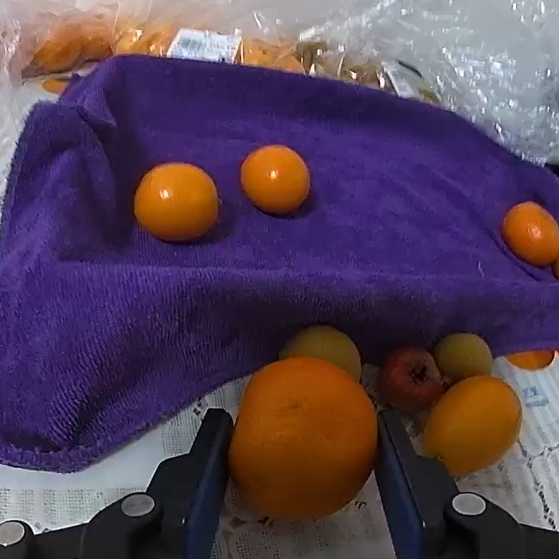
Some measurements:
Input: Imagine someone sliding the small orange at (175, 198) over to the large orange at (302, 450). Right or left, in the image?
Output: right
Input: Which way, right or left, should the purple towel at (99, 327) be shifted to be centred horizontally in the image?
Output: right
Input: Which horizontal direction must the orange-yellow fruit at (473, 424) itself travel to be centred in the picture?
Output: left
